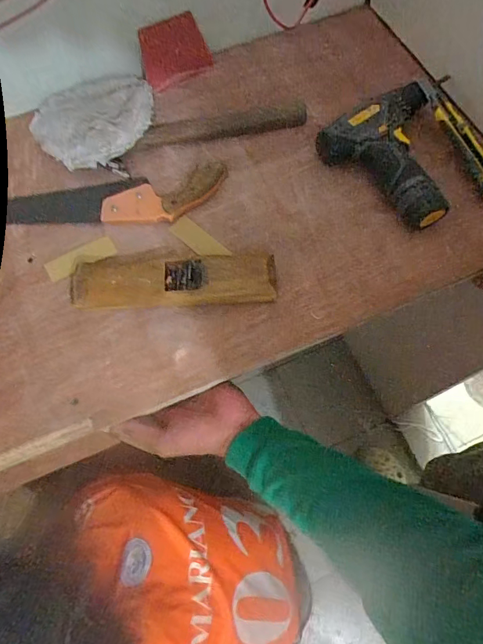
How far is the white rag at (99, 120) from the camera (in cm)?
60.0
